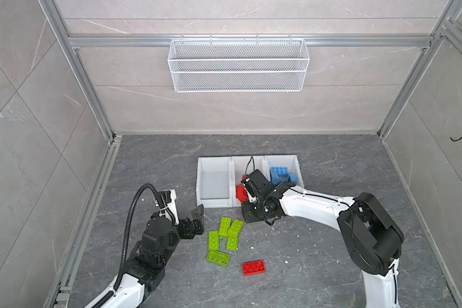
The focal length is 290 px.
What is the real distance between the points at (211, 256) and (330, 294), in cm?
36.5
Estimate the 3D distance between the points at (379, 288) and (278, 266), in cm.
34.4
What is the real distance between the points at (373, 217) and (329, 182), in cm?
51.5
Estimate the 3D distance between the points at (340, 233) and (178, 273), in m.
0.532
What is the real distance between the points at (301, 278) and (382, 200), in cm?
42.7
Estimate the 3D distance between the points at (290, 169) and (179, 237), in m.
0.531
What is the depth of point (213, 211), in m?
0.996
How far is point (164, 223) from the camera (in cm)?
64.7
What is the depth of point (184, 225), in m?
0.745
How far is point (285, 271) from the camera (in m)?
0.869
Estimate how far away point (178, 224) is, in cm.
74.5
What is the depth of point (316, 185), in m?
1.067
